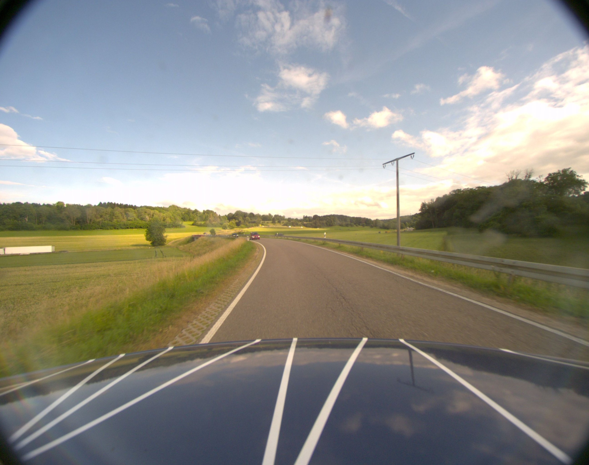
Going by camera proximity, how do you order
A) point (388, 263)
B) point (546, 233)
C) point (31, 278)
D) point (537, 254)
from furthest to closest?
point (546, 233)
point (537, 254)
point (31, 278)
point (388, 263)

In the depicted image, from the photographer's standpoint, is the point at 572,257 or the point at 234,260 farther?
the point at 572,257

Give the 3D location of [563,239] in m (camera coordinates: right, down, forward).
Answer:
(83.97, 1.46, 64.89)

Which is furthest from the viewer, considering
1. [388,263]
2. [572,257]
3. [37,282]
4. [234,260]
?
[572,257]

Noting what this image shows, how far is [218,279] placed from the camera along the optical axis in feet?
24.9

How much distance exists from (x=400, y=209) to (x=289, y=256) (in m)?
24.6

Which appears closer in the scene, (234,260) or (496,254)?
(234,260)

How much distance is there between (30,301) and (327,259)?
24706 mm

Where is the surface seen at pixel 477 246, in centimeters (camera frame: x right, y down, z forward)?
(5219, 347, 5924)

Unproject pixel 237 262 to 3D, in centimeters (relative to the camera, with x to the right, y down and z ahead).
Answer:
(-344, 161, 1213)

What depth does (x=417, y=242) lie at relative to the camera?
71.1 meters

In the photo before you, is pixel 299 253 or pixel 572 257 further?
pixel 572 257

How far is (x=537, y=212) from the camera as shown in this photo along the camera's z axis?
248 ft

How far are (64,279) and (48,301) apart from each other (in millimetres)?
13949

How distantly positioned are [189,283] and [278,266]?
13.0 ft

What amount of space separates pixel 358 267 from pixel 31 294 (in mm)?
29166

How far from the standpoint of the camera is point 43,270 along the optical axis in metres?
38.2

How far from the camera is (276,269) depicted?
9.38 m

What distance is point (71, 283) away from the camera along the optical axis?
23417 mm

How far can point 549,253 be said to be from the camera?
134ft

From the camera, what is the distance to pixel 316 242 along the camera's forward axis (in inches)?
947

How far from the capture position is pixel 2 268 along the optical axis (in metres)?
40.5

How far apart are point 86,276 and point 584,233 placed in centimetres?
13751
